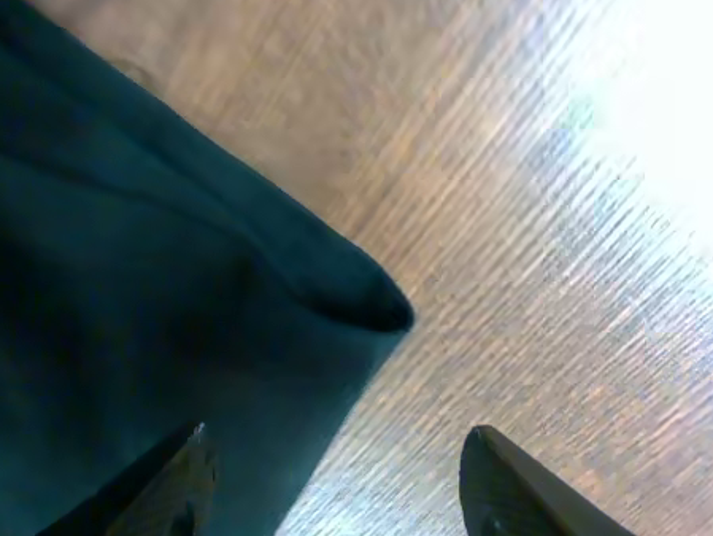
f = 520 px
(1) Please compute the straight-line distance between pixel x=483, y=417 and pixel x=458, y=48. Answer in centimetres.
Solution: 10.1cm
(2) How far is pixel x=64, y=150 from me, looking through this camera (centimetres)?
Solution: 12.5cm
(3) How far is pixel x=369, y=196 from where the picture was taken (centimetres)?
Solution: 12.8cm
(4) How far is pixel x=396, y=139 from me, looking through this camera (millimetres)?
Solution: 123mm
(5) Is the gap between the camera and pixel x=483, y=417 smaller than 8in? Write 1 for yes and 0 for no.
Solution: 1
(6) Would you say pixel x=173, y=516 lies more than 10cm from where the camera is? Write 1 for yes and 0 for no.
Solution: 0
